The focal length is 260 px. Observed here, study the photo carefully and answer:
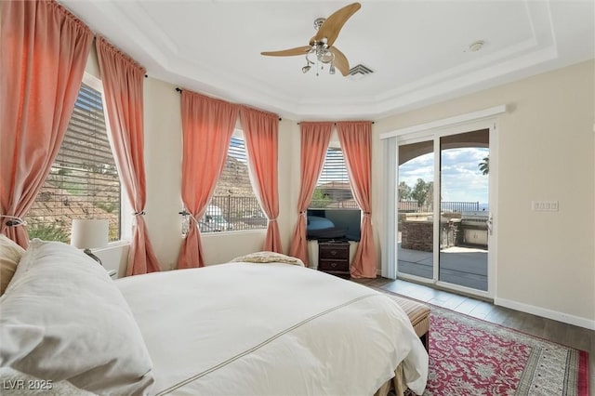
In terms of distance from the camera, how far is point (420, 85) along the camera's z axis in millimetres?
3570

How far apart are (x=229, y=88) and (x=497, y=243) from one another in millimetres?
4030

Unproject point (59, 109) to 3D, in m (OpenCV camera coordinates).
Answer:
(-1.83, -0.69, 1.97)

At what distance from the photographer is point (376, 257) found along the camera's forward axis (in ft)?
14.5

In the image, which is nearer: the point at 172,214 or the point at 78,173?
the point at 78,173

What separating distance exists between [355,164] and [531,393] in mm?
3384

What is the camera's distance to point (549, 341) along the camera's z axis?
2.29 metres

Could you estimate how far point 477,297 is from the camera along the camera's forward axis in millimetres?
3371

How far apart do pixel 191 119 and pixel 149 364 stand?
320 centimetres

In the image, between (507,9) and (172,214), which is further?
(172,214)

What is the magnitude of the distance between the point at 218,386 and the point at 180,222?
2833 mm

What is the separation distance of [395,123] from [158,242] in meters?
3.93

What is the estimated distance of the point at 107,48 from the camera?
96.5 inches

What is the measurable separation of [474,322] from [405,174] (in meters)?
2.35

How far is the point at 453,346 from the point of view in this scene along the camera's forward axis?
2223 millimetres

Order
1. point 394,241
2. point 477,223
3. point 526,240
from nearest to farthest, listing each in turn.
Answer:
point 526,240, point 477,223, point 394,241

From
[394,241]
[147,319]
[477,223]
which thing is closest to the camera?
[147,319]

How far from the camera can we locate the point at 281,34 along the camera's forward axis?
261 centimetres

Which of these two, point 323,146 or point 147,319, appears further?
point 323,146

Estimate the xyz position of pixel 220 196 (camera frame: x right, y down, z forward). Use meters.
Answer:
(-1.17, -0.02, 3.88)

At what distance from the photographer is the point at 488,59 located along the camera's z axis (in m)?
2.96

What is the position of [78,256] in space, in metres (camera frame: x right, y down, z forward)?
(-0.96, 0.25, 1.11)

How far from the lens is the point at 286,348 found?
1.07 m
